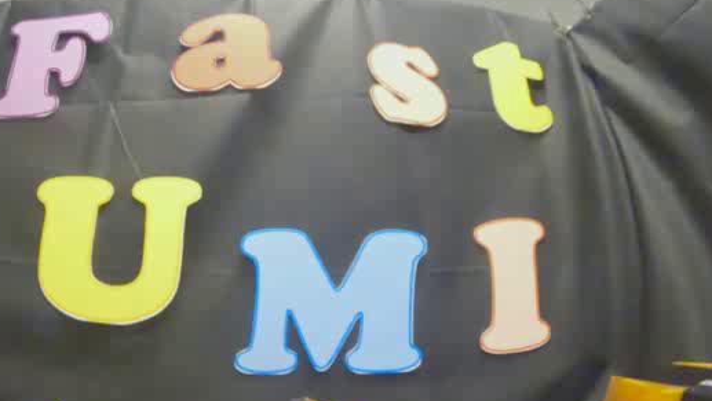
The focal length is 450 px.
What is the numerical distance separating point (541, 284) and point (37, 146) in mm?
1190

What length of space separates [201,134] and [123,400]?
0.640 metres

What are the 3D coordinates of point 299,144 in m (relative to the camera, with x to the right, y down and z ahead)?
(-0.114, -0.133, 0.910)

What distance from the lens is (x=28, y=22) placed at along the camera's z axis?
0.847 metres

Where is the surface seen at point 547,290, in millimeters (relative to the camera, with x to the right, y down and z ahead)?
(467, 215, 940)

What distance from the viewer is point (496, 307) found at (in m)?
0.895

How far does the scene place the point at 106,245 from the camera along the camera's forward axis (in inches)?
29.33

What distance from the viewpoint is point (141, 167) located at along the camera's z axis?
81.3 centimetres

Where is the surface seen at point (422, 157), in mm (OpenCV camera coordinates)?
(151, -104, 967)

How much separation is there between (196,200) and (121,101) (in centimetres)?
32.4

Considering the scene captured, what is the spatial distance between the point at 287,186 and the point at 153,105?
0.359 m

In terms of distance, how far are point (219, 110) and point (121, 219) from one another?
0.339 meters

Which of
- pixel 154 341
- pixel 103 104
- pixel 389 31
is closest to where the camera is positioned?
pixel 154 341

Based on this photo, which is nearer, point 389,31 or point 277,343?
point 277,343

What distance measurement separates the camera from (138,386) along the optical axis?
685 mm

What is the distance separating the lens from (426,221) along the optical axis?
0.921 metres

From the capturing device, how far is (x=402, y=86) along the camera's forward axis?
1.023 meters

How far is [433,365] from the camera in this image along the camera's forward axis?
835mm

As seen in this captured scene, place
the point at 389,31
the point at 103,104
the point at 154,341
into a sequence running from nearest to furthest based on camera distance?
the point at 154,341
the point at 103,104
the point at 389,31

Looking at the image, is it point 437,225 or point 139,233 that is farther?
point 437,225

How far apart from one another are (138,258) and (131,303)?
4.05 inches

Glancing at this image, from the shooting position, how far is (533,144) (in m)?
1.063

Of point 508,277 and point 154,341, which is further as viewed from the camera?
point 508,277
